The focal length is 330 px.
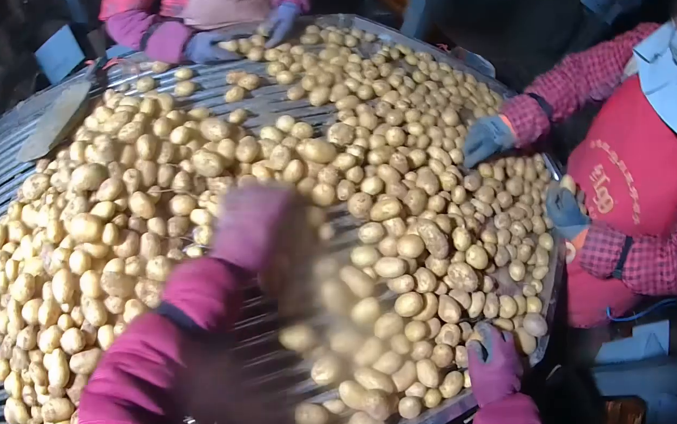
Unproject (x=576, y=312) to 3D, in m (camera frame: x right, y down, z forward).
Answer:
(0.625, 0.239, 0.677)

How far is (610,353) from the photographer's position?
1.073m

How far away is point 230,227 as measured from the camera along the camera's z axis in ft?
1.484

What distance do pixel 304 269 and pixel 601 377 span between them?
101.1 cm

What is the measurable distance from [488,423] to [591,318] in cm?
55.4

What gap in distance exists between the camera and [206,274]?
352 millimetres

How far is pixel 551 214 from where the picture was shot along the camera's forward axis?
0.561 metres

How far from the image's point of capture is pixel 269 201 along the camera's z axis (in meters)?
0.467

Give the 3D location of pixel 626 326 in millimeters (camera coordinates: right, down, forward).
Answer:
(1621, 564, 1257)

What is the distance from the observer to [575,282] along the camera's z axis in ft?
2.104

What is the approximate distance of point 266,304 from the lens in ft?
1.657

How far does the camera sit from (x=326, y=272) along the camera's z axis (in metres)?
0.528

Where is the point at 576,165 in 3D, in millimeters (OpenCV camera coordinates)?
(577, -138, 661)

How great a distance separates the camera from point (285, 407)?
1.415 feet
